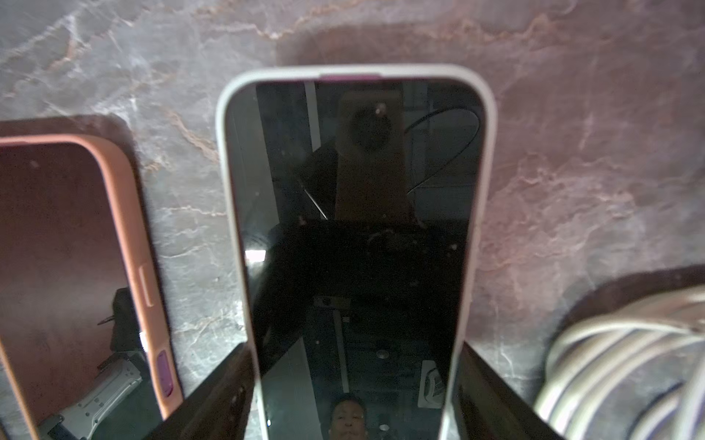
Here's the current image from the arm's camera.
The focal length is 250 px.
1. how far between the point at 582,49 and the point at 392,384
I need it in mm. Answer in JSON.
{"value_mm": 136}
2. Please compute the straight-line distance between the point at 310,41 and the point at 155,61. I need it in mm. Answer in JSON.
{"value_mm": 60}
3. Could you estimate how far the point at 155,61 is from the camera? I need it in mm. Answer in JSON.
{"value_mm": 94}
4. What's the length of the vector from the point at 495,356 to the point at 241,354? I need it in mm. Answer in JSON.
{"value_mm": 105}
